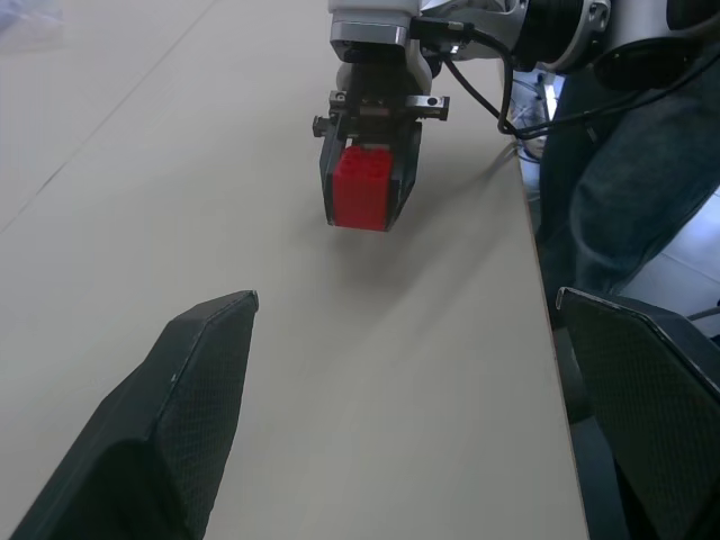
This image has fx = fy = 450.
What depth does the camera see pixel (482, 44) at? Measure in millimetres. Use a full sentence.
Measured from the camera, pixel (482, 44) is 285 mm away.

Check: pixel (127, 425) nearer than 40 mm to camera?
no

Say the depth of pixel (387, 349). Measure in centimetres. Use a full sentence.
The distance from the camera to pixel (387, 349) is 25.9 cm.

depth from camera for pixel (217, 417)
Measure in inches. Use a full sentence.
Measured from the camera, pixel (217, 417) is 2.9 in away.

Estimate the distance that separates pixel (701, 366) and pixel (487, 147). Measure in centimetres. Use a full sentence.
The direct distance between pixel (701, 366) and pixel (487, 147) works out to 34.2 cm.

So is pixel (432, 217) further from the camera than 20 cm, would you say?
yes

